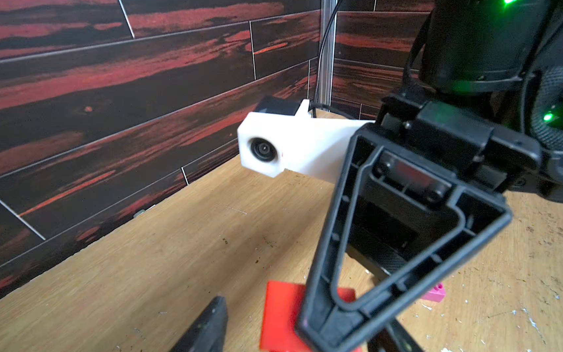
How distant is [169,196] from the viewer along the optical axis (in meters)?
0.47

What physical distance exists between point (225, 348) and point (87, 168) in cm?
31.7

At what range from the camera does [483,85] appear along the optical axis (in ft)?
0.38

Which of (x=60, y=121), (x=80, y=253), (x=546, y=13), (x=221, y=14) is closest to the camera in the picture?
(x=546, y=13)

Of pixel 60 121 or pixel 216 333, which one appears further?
pixel 60 121

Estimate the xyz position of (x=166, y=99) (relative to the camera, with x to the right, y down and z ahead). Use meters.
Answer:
(-0.199, -0.124, 0.397)

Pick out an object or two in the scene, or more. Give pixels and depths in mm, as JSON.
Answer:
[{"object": "brick", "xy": [279, 318], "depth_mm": 83}]

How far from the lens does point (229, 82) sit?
47.7cm

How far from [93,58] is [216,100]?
19.7 centimetres

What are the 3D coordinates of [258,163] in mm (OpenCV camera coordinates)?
(-14, -8, 148)

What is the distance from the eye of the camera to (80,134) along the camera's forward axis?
32.9 centimetres

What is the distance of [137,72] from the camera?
352 millimetres

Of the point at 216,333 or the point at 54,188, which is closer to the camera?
the point at 216,333

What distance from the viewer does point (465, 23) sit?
111mm

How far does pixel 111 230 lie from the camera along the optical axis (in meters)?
0.41

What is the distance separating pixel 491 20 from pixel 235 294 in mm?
342

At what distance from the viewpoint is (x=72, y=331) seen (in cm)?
28.8

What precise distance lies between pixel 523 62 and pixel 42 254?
56.6cm
